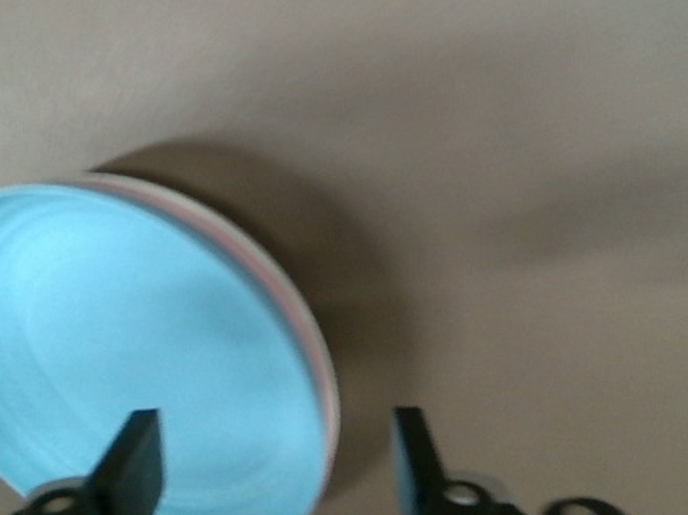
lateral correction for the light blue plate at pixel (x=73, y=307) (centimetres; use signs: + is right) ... -10.2
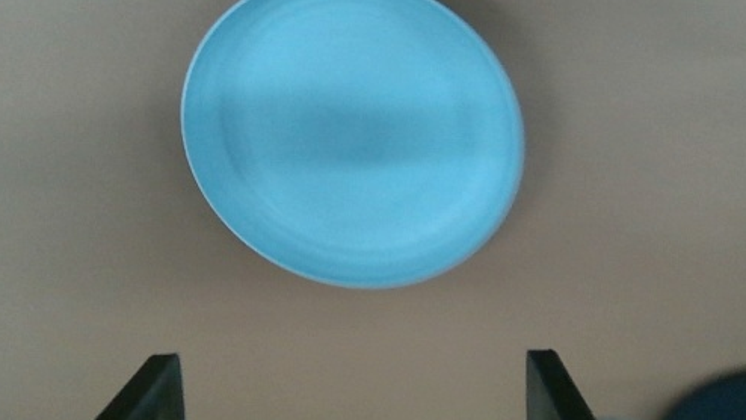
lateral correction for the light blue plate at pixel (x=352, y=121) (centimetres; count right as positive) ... -1.3
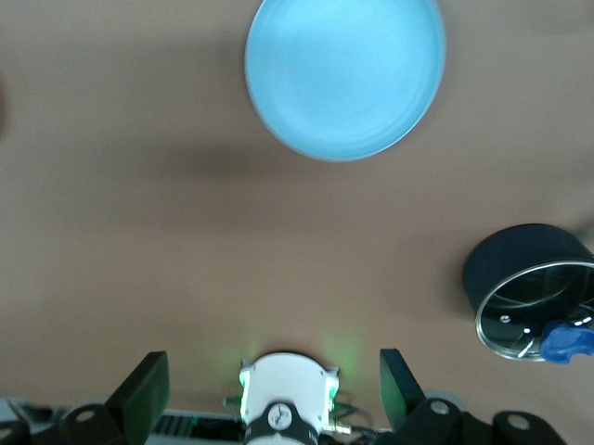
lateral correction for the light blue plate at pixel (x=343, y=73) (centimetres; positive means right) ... +6.2
